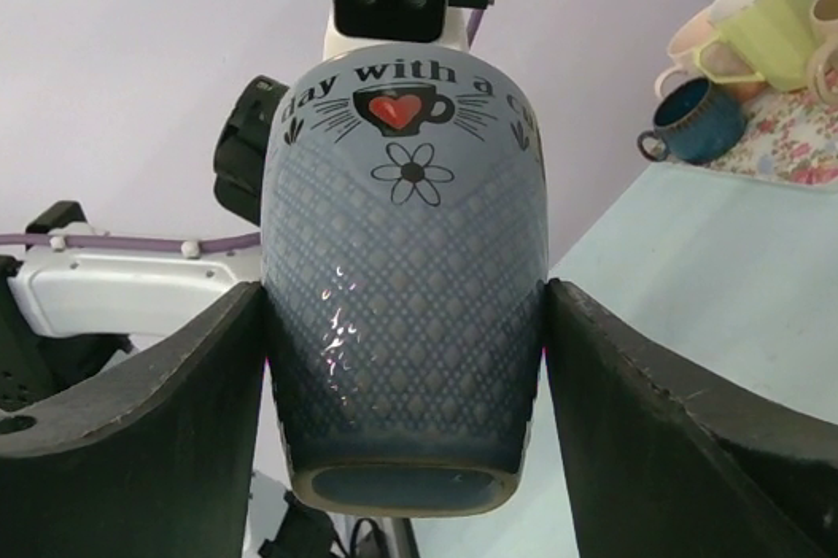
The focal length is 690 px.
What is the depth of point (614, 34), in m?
0.860
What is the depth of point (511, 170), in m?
0.135
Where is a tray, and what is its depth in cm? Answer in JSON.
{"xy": [810, 145], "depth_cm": 60.7}
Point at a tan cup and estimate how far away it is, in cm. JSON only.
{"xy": [694, 45], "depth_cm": 70.9}
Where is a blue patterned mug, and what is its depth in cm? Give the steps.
Location: (403, 193)
Edges: (403, 43), (403, 514)
Span in the image = 514 − 43 = 471 px
Physical span ≈ 9.3 cm
Distance from the camera = focal length × physical span ÷ span in the image = 690 × 9.3 ÷ 471 = 13.6 cm
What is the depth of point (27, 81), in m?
0.764
